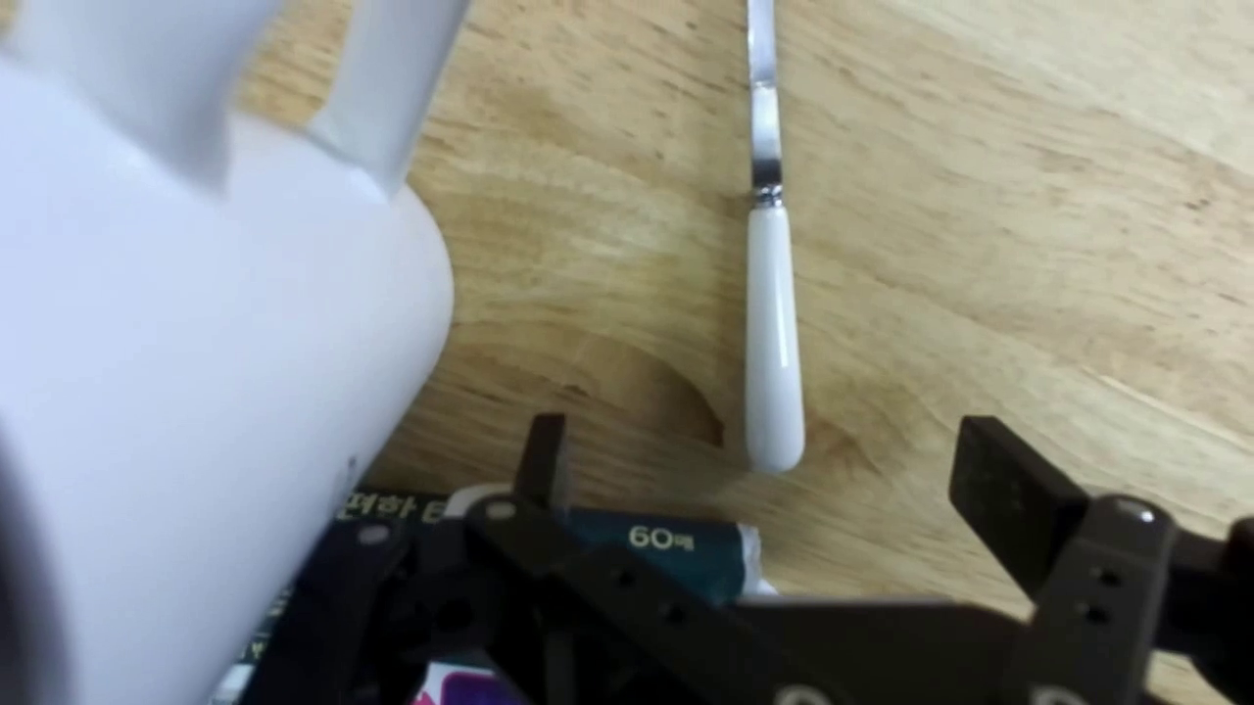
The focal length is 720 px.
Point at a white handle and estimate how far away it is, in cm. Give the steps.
Position in the image: (772, 365)
Edge pixels: (764, 207), (777, 472)
Span in pixels = sqrt((777 - 764)^2 + (472 - 207)^2) = 265 px
Real span: about 6.1 cm
Distance = focal length * real span / span in pixels = 720 * 6.1 / 265 = 16.6 cm
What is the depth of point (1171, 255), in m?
0.162
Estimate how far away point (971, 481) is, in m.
0.153
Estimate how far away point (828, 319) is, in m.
0.166
